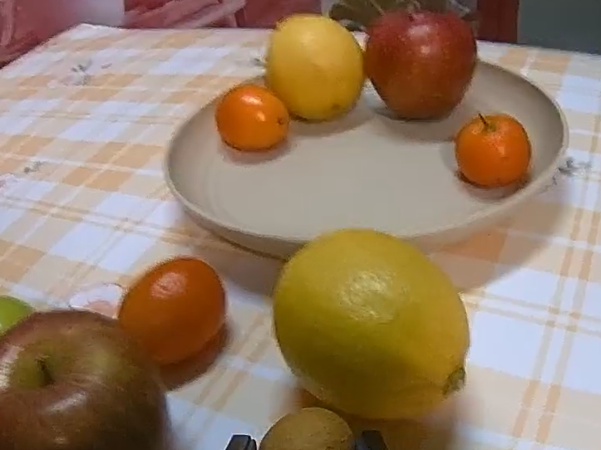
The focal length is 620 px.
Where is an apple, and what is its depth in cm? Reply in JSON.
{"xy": [419, 61], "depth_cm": 29.0}
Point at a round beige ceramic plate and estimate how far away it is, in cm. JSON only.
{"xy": [364, 170], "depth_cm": 29.8}
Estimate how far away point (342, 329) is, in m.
0.162
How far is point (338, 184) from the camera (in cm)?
29.2
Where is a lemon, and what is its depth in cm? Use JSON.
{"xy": [368, 316], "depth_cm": 16.1}
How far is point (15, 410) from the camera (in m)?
0.150
